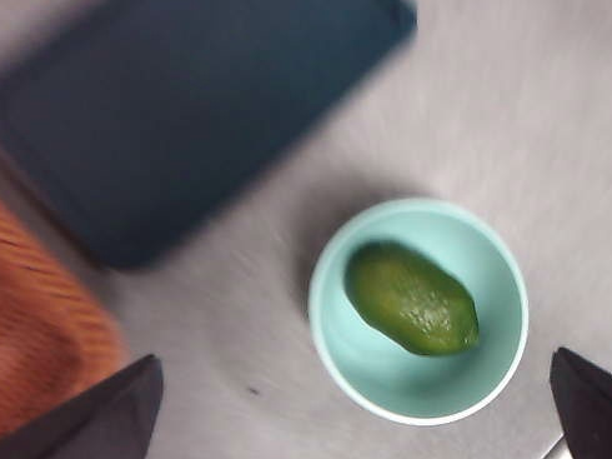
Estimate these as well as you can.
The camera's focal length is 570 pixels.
Planning a pinch grasp on the avocado located at (x=404, y=295): how wide is it in centimetres?
5.1 centimeters
Whats the length of the avocado located at (x=404, y=295)
Use centimetres.
9.1 centimeters
width of the teal bowl located at (x=406, y=387) in centimetres?
12.3 centimeters
Can you estimate how far the teal bowl located at (x=406, y=387) is from the brown wicker basket located at (x=34, y=342) in centimetres?
22.3 centimeters
what depth is the teal bowl located at (x=406, y=387) at
Use centimetres.
33.9 centimeters
